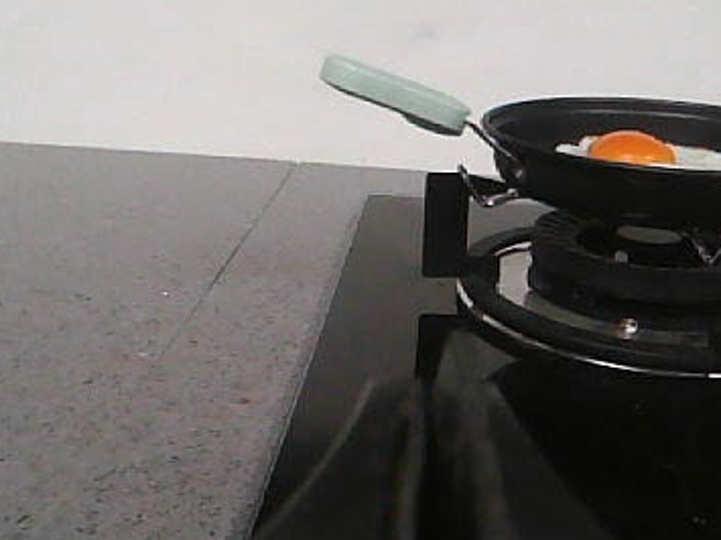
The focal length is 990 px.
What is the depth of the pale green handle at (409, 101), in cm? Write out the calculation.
Real size ≈ 6.3 cm
Opposite edges: (322, 69), (469, 124)
Size in pixels = √((469 - 322)² + (124 - 69)²) = 157 px
Distance from the camera = focal length · real size / size in pixels = 990 · 6.3 / 157 = 39.7 cm
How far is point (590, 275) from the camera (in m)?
0.433
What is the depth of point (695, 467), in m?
0.336
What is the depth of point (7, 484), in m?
0.309
